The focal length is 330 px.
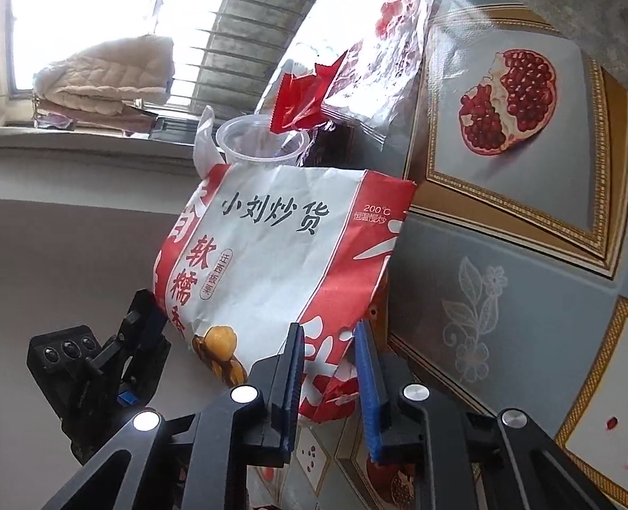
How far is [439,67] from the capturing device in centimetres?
16.4

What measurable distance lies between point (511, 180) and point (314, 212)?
10.0cm

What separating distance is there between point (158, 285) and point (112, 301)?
163.8cm

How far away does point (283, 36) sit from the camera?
1.978 m

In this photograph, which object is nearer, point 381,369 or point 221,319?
point 381,369

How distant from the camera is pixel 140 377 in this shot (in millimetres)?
257

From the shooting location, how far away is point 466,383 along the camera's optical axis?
0.447 ft

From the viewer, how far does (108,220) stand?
1234mm

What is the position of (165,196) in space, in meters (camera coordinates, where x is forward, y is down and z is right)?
(1.358, -0.266, -0.676)

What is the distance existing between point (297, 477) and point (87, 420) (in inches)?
8.82

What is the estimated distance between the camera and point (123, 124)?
1632mm

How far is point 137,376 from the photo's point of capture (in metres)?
0.256

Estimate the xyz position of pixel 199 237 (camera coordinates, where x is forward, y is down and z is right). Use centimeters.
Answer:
(20.6, -1.2, -7.5)

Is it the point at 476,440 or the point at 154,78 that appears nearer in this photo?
the point at 476,440

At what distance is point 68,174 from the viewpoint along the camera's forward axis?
114.9cm

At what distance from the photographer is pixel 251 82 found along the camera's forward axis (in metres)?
2.281

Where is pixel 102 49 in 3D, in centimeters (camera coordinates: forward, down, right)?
(141.7, -128.2, -134.7)

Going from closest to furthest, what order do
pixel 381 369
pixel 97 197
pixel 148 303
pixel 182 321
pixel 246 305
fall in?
pixel 381 369 → pixel 246 305 → pixel 182 321 → pixel 148 303 → pixel 97 197

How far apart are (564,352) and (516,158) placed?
0.283 ft

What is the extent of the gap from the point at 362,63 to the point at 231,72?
93.87 inches

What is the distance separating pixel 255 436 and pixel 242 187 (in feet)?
0.552

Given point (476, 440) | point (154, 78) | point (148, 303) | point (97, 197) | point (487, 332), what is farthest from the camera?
point (154, 78)

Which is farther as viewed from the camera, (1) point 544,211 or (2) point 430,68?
(2) point 430,68
